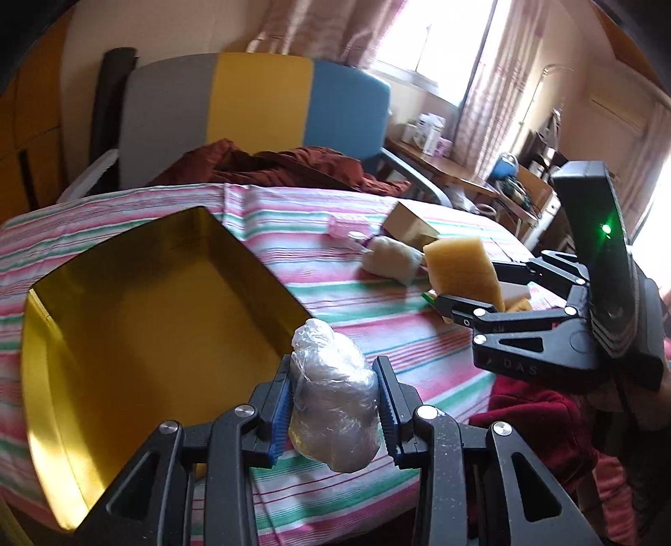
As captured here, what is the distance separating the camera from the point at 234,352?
0.227m

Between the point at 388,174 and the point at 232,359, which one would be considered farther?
the point at 388,174

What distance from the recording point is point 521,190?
1464 mm

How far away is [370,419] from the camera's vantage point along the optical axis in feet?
0.316

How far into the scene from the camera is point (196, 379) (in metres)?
0.198

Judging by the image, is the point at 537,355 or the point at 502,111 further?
the point at 502,111

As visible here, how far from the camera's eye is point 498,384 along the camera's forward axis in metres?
0.257

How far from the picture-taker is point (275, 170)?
556 millimetres

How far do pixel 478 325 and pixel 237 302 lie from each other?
9.11 inches

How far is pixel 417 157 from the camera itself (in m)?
1.063

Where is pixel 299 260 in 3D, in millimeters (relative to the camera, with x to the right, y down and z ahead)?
(-47, -44, 340)

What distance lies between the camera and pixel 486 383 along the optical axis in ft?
0.880

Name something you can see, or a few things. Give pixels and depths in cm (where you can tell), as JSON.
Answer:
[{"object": "cream cloth roll", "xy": [392, 258], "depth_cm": 33.9}, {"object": "crumpled clear plastic wad", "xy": [331, 399]}, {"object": "open gold box", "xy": [139, 336], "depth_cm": 20.4}, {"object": "sponge", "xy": [461, 269], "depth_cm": 18.8}]

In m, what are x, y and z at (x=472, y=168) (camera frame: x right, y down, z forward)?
(0.887, -0.800, 1.337)

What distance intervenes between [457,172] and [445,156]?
0.385m

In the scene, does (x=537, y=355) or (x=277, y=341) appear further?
(x=277, y=341)

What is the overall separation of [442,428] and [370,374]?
0.142ft

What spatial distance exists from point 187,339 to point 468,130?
1.746 metres
